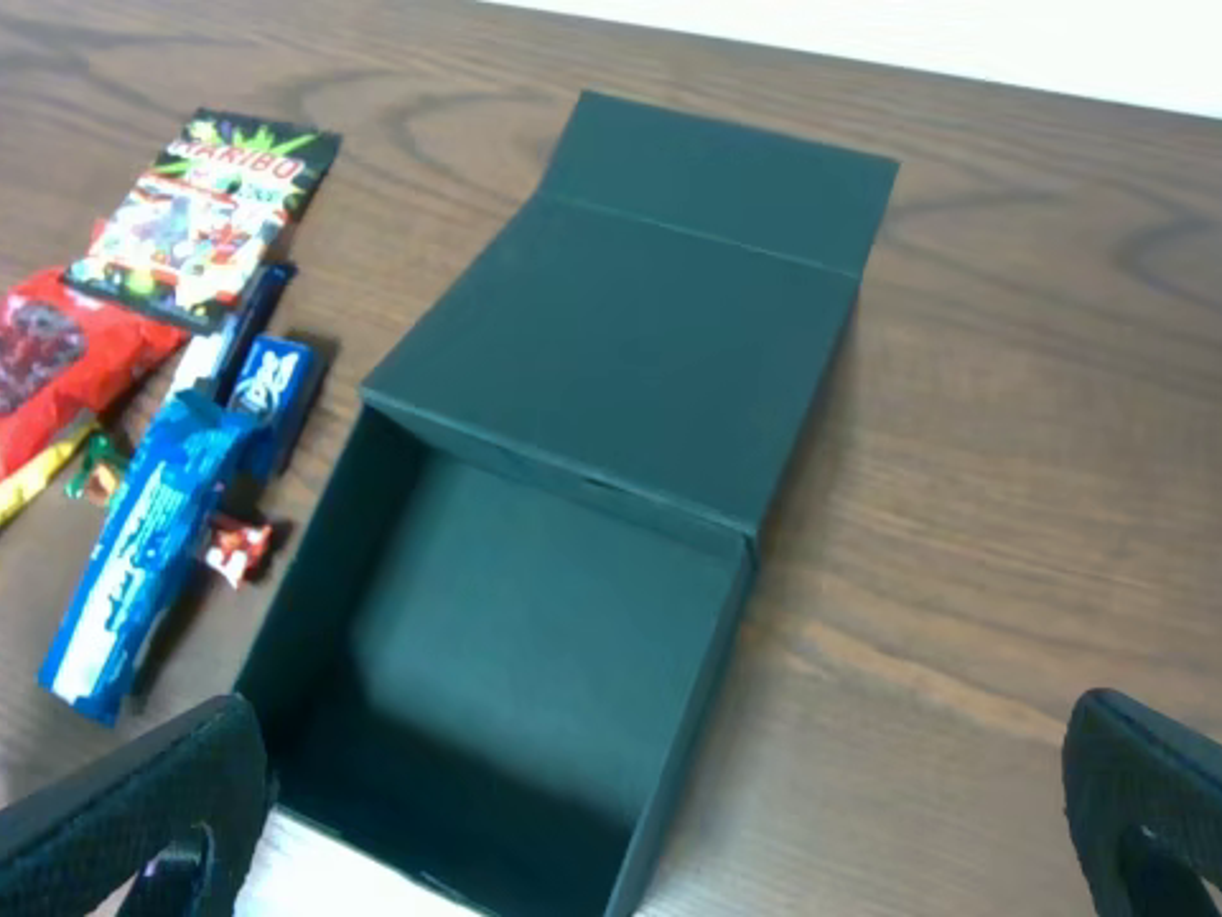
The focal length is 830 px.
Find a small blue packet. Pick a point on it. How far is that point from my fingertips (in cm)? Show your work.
Where the fingertips would meet: pixel (649, 757), depth ~ 9.5 cm
Small blue packet: pixel (197, 436), depth ~ 42.8 cm
Forward = object depth - fingertip depth = 42.8 - 9.5 = 33.3 cm
Right of the fingertips ~ -23.6 cm
Down from the fingertips ~ -4.4 cm
Distance = sqrt(forward**2 + right**2 + down**2) = sqrt(33.3**2 + (-23.6)**2 + (-4.4)**2) = 41.1 cm
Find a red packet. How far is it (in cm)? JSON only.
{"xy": [52, 355], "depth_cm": 47.3}
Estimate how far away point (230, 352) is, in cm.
48.3
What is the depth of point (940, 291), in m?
0.45
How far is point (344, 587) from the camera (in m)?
0.43
